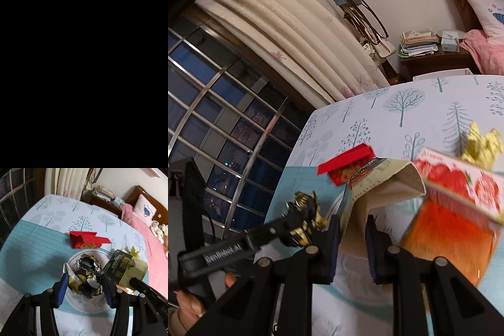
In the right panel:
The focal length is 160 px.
- the spot at pixel (436, 59) vs the strawberry box at (467, 185) farther: The spot at pixel (436, 59).
- Euclidean the spot at pixel (287, 120)–the strawberry box at (467, 185): 78.4cm.
- range the spot at pixel (418, 166) to the spot at pixel (436, 59): 86.3cm.
- distance camera to the spot at pixel (380, 241): 8.0cm.
